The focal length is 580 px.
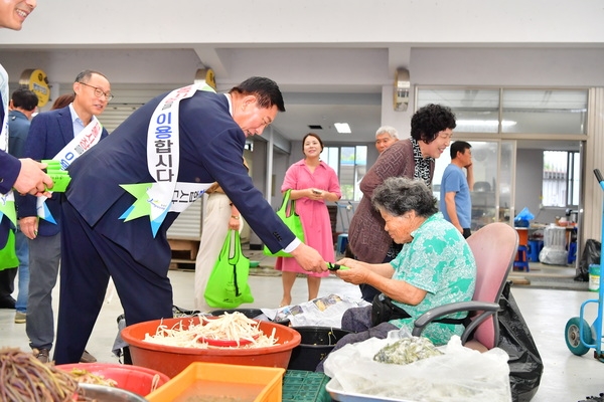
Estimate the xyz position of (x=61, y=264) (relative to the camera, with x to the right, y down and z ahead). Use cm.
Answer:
(-86, 23, 207)

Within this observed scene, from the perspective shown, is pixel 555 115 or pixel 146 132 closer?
pixel 146 132

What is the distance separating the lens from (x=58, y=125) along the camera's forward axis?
315cm

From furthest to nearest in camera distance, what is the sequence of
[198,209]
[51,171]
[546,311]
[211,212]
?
[198,209] → [546,311] → [211,212] → [51,171]

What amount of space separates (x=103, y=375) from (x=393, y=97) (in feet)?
24.8

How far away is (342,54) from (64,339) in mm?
7027

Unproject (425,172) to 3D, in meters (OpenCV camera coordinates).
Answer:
(0.69, -0.16, 3.24)

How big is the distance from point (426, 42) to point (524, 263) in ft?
13.6

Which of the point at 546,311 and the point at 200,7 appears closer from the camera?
the point at 546,311

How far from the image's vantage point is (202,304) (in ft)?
15.1

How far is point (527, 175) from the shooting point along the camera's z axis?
16922 mm

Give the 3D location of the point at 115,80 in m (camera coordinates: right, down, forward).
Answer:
(-2.85, -1.84, 8.80)

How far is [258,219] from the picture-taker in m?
1.85

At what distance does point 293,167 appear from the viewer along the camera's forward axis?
523 cm

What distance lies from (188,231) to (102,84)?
584 cm

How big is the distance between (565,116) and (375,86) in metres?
2.76

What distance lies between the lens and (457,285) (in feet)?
7.18

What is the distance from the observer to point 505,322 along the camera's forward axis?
2.71m

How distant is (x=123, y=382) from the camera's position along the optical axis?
1133 mm

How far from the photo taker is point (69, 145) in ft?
10.0

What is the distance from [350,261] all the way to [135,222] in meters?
0.86

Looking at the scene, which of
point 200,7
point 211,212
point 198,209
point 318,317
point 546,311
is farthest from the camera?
point 198,209

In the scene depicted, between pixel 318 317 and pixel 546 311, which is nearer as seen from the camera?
pixel 318 317
